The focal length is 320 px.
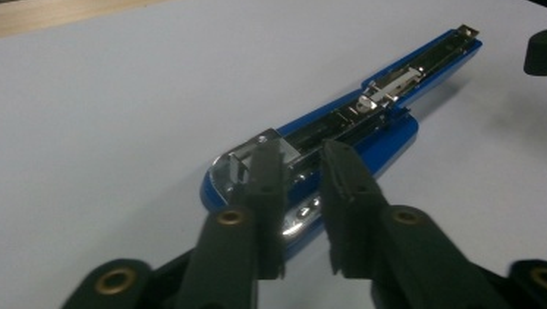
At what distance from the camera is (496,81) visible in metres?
0.260

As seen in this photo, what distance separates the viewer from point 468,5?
35.7 centimetres

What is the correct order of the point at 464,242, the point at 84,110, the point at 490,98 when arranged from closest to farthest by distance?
1. the point at 464,242
2. the point at 84,110
3. the point at 490,98

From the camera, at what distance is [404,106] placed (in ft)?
0.614

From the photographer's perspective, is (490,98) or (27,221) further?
(490,98)

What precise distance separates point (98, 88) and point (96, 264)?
0.115 m

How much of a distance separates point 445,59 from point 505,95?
0.279 ft

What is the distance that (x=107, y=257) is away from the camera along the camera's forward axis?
133 mm

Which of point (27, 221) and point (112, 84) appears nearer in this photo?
point (27, 221)

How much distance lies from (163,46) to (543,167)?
269 mm

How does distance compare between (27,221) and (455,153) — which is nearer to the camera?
(27,221)

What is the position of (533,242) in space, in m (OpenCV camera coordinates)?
(0.133, 0.045, 0.165)

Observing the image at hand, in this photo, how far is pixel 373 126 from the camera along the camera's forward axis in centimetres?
17.3

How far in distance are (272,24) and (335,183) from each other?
0.744ft

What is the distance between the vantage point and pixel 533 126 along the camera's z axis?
0.745 ft

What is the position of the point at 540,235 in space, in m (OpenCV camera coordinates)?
(0.140, 0.042, 0.168)

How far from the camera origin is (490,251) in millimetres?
158

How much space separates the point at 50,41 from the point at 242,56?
13.7 centimetres

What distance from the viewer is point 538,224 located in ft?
0.565

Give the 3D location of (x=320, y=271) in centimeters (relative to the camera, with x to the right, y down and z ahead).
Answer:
(2.0, 5.1, 14.1)

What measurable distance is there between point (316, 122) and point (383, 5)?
24.1cm

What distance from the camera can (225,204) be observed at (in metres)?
0.137

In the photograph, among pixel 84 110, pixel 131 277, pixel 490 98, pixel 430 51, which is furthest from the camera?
pixel 490 98
